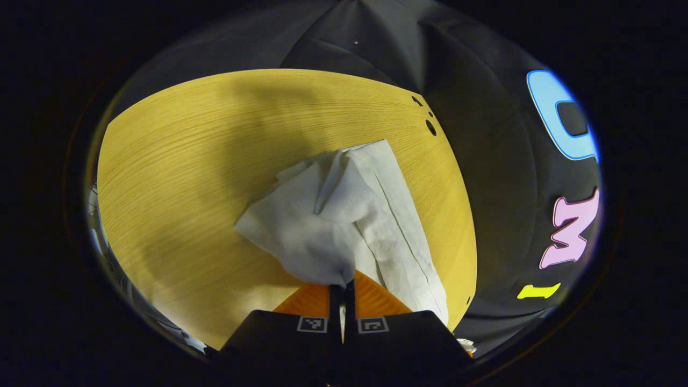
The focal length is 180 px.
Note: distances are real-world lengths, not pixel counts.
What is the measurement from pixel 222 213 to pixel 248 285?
68 millimetres

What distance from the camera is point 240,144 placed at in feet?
0.411

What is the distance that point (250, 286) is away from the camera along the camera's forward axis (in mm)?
105

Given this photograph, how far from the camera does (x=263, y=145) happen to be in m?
0.138

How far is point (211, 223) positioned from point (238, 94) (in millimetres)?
150

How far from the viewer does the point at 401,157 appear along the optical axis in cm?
25.3

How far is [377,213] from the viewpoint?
0.187 meters

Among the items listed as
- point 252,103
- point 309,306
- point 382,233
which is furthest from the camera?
point 382,233

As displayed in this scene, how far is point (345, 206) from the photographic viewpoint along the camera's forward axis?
16.0cm

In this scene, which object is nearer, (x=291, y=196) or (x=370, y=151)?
(x=291, y=196)

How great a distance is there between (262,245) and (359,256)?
9.4 cm

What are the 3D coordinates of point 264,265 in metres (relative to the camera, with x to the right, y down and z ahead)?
(-0.062, 0.061, 0.115)

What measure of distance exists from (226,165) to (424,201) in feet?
0.925

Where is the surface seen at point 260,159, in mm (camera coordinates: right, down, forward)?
(-72, -36, 133)

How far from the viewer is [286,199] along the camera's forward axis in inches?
5.17

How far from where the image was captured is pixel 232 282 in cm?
9.7

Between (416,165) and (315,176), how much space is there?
0.202 meters

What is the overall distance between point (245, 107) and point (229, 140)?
4.5cm

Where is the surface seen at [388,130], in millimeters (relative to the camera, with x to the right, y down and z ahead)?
(72, -120, 252)

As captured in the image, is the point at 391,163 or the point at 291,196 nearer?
the point at 291,196

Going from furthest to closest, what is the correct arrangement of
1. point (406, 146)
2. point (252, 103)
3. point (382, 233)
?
point (406, 146)
point (382, 233)
point (252, 103)

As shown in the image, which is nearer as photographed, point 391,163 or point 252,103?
point 252,103

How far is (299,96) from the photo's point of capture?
0.170 m
